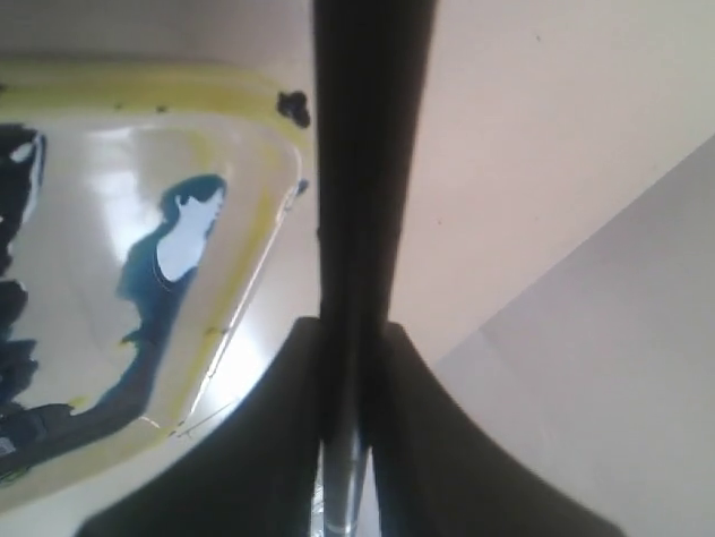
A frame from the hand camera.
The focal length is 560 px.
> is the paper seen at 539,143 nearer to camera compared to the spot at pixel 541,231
Yes.
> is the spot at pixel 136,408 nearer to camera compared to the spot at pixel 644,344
Yes.
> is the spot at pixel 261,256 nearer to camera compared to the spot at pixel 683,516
Yes.
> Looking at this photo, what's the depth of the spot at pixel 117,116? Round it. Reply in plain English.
The camera is 9 centimeters from the spot at pixel 117,116.
